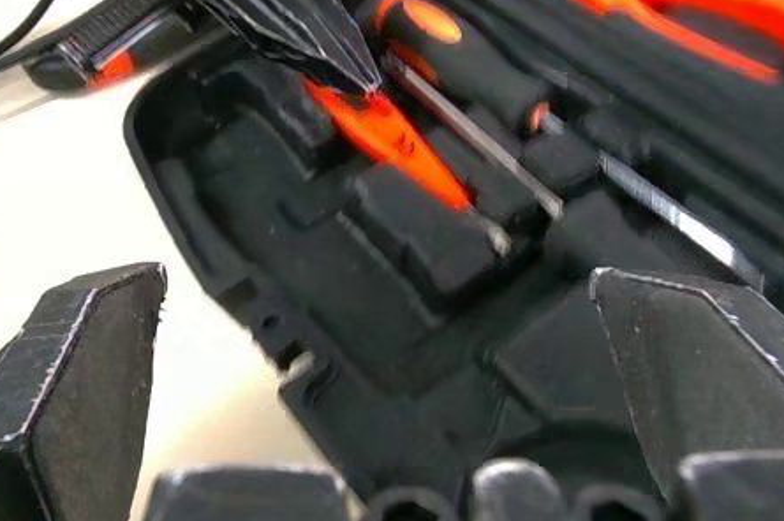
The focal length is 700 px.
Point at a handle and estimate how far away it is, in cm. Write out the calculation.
Location: (430, 39)
Edges: (439, 85), (476, 30)
Apparent span = sqrt((476 - 439)^2 + (85 - 30)^2) = 66 px
Real span ≈ 2.4 cm
Distance from the camera = focal length * real span / apparent span = 700 * 2.4 / 66 = 25.5 cm
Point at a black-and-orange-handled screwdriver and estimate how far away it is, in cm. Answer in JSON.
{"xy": [370, 120], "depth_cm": 23.4}
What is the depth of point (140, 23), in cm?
30.1
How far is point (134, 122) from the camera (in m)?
0.24
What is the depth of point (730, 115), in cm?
20.0
